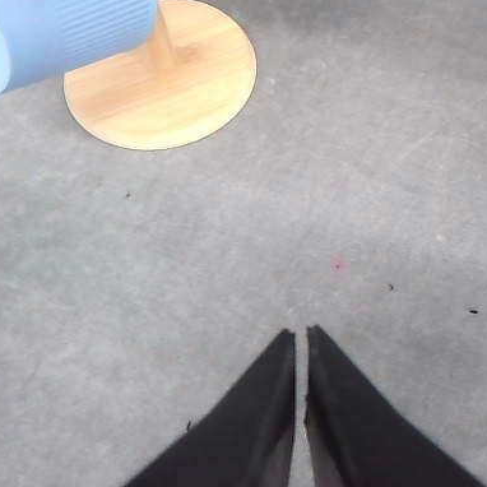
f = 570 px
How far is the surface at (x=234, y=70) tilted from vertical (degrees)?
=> around 85 deg
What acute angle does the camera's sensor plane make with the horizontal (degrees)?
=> around 27 deg
